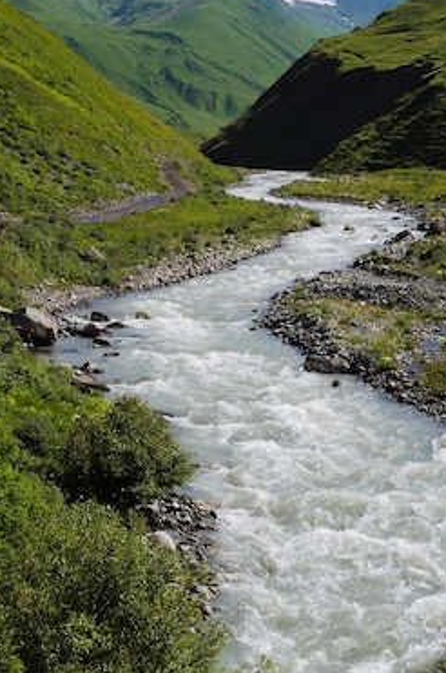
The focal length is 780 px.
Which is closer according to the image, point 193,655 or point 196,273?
point 193,655

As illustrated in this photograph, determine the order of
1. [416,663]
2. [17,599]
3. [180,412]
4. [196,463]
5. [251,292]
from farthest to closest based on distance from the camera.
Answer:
[251,292] → [180,412] → [196,463] → [416,663] → [17,599]

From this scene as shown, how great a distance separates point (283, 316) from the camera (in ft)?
176

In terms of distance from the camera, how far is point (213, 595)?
23662mm

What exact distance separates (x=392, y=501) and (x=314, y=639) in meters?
8.39

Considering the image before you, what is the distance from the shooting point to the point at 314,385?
41671mm

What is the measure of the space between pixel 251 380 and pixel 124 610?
26.8 metres

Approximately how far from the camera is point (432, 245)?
71098 millimetres

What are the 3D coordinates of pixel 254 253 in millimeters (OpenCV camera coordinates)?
(3244, -8489, 79186)

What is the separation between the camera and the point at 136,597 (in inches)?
645

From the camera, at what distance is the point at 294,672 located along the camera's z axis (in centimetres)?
2093

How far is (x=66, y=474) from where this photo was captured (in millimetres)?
27244

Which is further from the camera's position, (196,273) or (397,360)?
(196,273)

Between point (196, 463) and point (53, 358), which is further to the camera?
point (53, 358)

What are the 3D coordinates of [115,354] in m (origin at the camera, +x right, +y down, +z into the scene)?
(-6.16, 1.00, 45.59)

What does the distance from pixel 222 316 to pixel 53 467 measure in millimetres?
29298

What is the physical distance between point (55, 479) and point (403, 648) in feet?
40.7

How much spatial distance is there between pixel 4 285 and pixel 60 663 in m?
40.0

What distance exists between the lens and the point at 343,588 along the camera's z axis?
2426 cm

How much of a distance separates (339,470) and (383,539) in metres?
5.51

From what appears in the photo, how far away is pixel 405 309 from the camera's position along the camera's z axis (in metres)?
54.2

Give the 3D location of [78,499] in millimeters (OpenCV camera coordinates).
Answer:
(-4686, 5306, 26345)

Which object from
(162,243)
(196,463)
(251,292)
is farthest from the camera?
(162,243)
